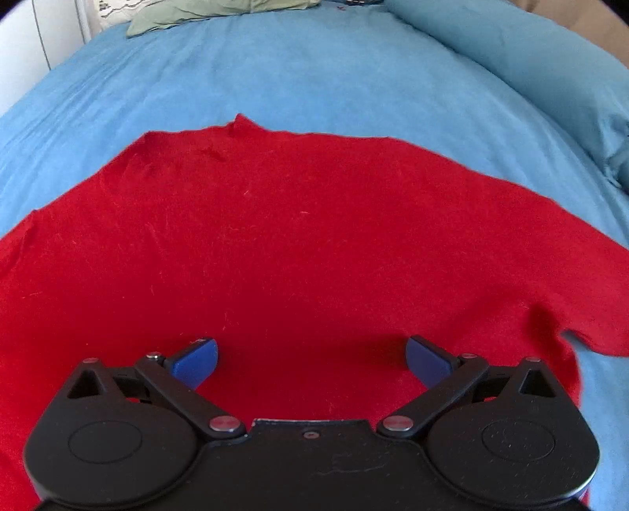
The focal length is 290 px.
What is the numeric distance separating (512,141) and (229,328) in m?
0.30

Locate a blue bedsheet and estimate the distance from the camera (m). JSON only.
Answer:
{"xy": [315, 71], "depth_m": 0.276}

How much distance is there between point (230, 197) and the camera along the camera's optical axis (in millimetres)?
162

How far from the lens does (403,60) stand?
314 mm

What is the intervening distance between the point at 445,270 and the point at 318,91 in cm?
21.3

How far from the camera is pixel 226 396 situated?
11.9cm

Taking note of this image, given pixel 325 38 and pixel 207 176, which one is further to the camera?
pixel 325 38

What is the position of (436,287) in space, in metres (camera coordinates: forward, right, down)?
(0.136, 0.063, 0.007)

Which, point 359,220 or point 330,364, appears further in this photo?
point 359,220

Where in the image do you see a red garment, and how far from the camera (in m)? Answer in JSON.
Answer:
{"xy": [299, 244], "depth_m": 0.147}

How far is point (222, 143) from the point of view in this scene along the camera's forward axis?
0.627ft

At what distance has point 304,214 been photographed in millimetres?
156

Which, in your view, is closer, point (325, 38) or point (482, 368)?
point (482, 368)

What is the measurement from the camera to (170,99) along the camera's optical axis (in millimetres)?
241

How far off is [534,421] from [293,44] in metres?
0.49

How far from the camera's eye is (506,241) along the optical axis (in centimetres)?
14.7

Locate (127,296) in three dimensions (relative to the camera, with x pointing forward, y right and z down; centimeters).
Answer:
(12.8, -9.3, 1.2)

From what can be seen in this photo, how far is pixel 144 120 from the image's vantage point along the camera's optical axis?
8.63 inches

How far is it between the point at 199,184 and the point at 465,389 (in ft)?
0.57
